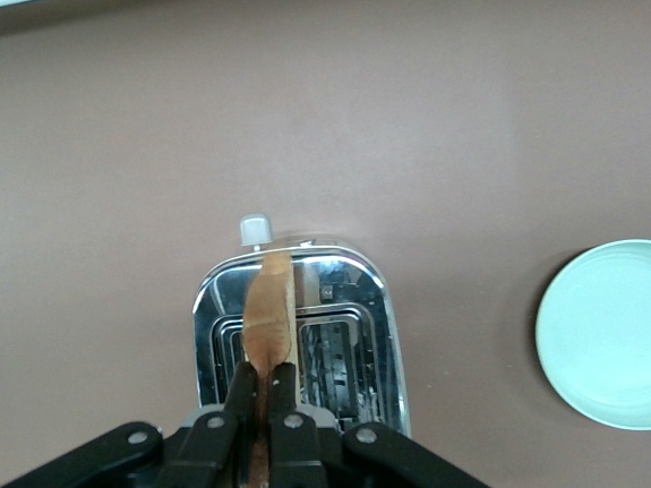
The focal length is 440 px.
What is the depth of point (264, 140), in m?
0.507
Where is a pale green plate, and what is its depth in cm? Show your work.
Location: (606, 334)
Edges: (592, 248), (592, 419)
Size in the image = 419 - 248 = 171 px
Actual size ≈ 18.1 cm
Depth = focal length * actual size / size in the image = 440 * 18.1 / 171 = 46.6 cm
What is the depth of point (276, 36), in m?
0.505
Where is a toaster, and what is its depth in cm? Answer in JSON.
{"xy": [349, 334], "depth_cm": 32.3}
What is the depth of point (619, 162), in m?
0.475
